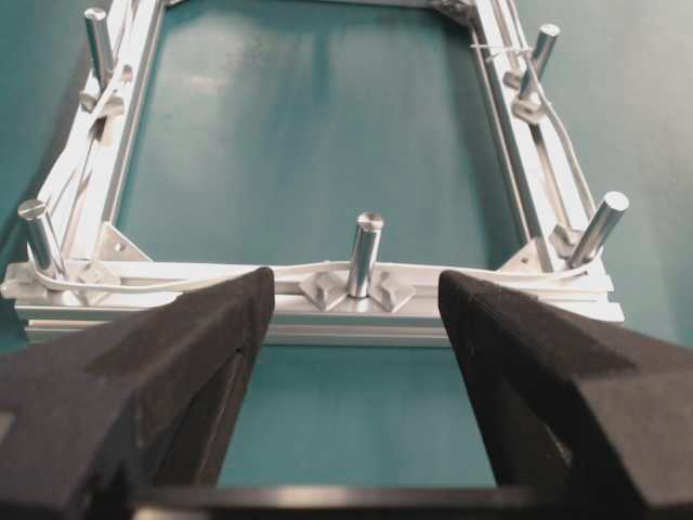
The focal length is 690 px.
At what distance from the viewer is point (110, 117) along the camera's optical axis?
42.2cm

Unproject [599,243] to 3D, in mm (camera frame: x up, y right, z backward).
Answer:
(7, 137, -357)

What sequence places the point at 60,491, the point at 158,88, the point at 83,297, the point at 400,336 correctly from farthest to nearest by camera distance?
the point at 158,88, the point at 400,336, the point at 83,297, the point at 60,491

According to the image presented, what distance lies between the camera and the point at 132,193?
0.421 meters

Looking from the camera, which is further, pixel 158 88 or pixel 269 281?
pixel 158 88

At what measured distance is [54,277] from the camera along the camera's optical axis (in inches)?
13.01

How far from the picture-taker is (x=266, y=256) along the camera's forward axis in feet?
1.313

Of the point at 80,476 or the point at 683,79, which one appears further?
the point at 683,79

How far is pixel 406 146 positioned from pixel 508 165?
70mm

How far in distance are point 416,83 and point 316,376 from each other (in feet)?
0.861

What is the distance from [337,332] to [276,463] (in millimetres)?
73

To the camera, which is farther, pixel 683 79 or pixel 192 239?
pixel 683 79

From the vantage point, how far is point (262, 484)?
31.6 cm

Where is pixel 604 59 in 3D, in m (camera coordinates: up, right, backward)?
(0.162, 0.223, -0.565)

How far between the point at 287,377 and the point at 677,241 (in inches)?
10.60

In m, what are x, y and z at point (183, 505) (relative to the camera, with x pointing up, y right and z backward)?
(-0.031, -0.018, -0.084)

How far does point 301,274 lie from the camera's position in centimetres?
35.8

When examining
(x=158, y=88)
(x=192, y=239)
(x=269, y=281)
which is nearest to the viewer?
(x=269, y=281)

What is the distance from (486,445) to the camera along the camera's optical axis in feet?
0.435

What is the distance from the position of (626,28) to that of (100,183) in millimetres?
467

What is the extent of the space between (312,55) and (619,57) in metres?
0.257

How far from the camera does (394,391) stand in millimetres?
352

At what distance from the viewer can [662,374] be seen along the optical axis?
89 mm
